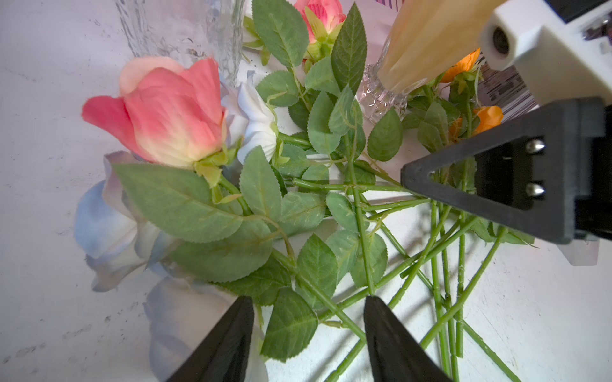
Would the hand remain short of the soft orange rose seen at [164, 118] following a 2 cm forward move along its axis?
[A] No
[B] Yes
B
What's the depth of the thin green stem seen at [470, 330] in this frame?
[A] 21.7 cm
[B] 11.2 cm
A
Left or right: which way must the jaws travel to line up with the soft orange rose seen at [164, 118]?
[A] left
[B] right
A
Determine the lateral and vertical displacement of the end effector required to align it with the thin green stem seen at [470, 330] in the tool frame.
[A] 16.7 cm left / 13.2 cm up
[B] 16.7 cm right / 13.2 cm up
[C] 16.7 cm left / 13.2 cm down
[D] 16.7 cm right / 13.2 cm down
D
Vertical offset of the soft orange rose seen at [164, 118] w.r.t. gripper axis, tool frame.
[A] 6.9 cm up
[B] 6.9 cm down
A
